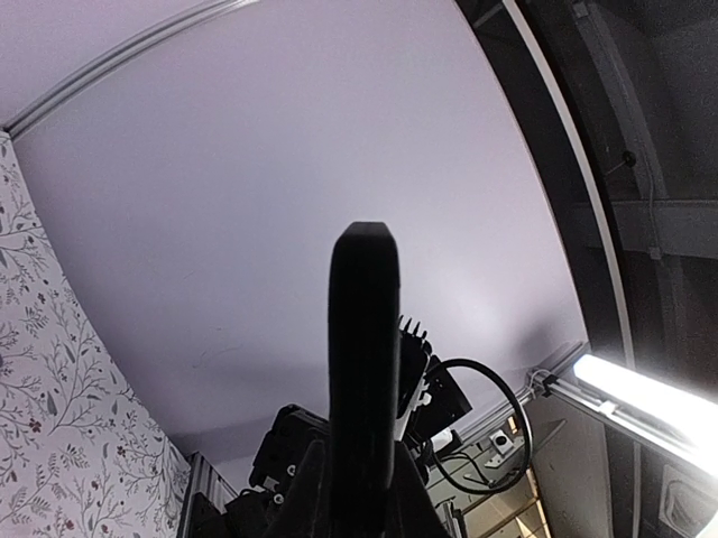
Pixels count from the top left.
Camera-to-pixel x=553, y=382 range? Answer in cm.
Answer:
The photo places pixel x=553, y=382 at a depth of 76 centimeters.
distance from pixel x=553, y=382 to pixel x=291, y=421? Answer in cm.
Answer:
The real-world distance between pixel x=553, y=382 and pixel x=291, y=421 is approximately 76 centimeters.
camera to pixel x=644, y=294 distance pls
Answer in cm.
Answer:
Relative to the camera, pixel x=644, y=294 sits at a depth of 203 centimeters.
